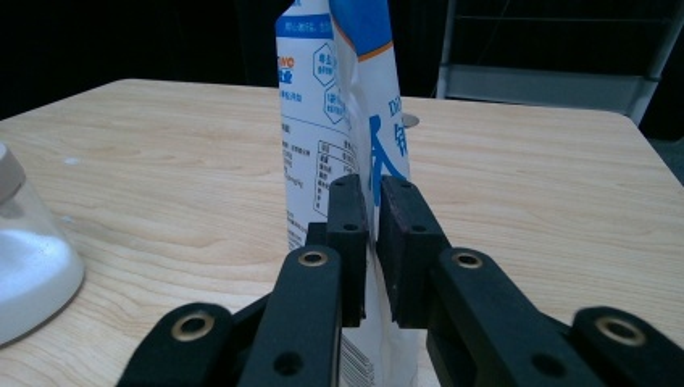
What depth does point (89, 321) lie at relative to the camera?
0.662 feet

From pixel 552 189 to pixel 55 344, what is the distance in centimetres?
35.2

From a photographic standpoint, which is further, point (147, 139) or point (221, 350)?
point (147, 139)

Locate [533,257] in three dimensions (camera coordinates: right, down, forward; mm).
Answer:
(123, 41, 224)

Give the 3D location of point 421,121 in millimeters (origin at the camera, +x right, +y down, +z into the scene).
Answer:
(94, -84, 412)

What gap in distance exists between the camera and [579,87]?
4.398ft

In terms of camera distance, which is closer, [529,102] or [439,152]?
[439,152]

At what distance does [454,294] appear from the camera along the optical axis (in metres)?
0.064

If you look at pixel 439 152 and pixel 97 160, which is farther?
pixel 97 160

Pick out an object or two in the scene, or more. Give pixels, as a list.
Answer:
- bag (337,121)

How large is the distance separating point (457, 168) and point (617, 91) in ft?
4.549

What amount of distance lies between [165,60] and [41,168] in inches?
41.00

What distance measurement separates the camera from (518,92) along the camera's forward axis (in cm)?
144.1

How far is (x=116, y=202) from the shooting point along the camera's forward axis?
306mm

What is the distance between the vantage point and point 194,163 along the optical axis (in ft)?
1.174

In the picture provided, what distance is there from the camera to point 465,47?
56.95 inches

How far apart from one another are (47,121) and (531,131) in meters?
0.625

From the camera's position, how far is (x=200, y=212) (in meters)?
0.286
